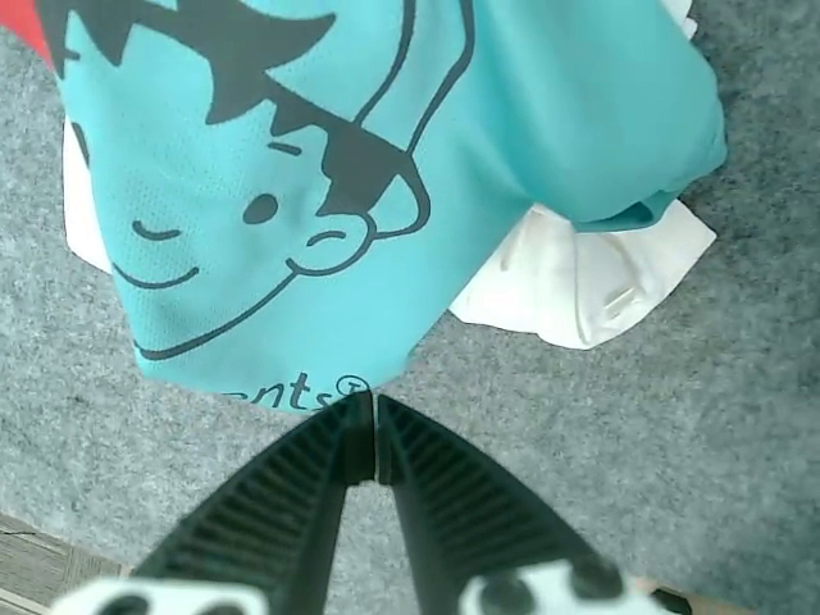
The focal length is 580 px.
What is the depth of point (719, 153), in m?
0.167
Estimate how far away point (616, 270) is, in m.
0.221
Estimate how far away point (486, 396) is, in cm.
25.3
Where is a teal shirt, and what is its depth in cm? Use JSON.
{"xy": [311, 167], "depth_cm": 14.2}
